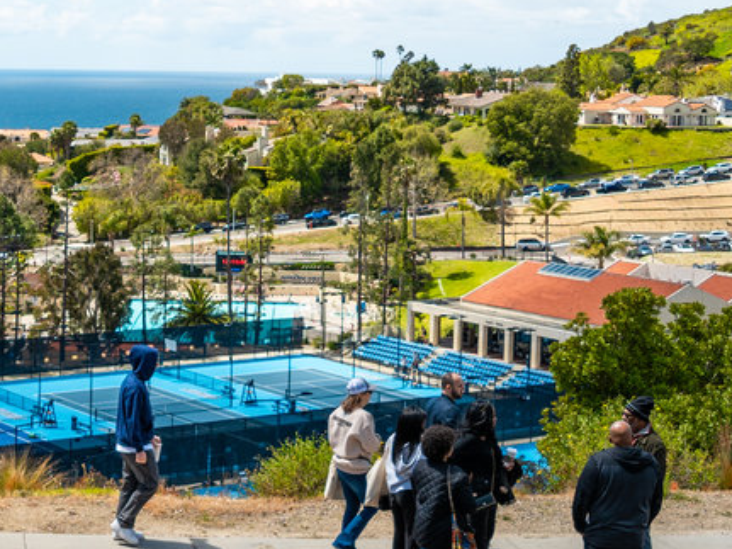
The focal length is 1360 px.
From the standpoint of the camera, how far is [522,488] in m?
14.8

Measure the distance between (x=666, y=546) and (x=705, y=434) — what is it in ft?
25.3

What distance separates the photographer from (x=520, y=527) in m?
12.4

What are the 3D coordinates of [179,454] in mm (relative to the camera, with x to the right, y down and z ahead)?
(-3337, 3220, 24461)

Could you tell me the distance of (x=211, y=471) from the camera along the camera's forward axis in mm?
25047

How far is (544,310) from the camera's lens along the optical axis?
50.8 metres

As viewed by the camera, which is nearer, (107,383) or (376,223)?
(107,383)

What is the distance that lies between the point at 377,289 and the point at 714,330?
43779 mm

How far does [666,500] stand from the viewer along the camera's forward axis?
1341 cm

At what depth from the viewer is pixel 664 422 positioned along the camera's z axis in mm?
19482

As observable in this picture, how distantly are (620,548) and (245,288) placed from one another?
68075 mm

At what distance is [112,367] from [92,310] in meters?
17.5

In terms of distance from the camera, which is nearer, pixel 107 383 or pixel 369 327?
pixel 107 383

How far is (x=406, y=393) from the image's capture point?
42.9 metres

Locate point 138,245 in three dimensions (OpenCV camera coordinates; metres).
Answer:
(-12.59, -1.61, 75.60)

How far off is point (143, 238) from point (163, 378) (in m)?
29.7

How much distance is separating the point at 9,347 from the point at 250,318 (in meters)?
21.5

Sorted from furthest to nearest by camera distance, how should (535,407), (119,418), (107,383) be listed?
(107,383), (535,407), (119,418)

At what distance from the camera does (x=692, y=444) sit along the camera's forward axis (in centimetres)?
1907

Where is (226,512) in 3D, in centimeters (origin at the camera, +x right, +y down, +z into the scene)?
(-128, 220, 1262)

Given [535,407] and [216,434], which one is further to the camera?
[535,407]

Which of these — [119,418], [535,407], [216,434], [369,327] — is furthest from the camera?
[369,327]

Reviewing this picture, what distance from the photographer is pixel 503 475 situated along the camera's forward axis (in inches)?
396
